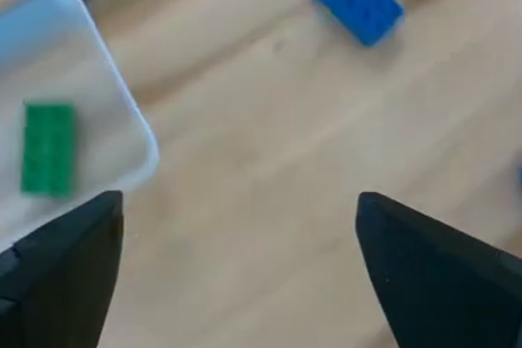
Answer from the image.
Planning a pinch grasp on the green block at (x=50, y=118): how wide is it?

I'd say 3.4 cm.

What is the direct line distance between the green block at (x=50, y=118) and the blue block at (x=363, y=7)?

Roughly 23.6 cm.

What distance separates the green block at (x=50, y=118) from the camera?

Maybe 30.6 cm.

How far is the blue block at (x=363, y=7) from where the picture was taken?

It's 32.3 cm away.

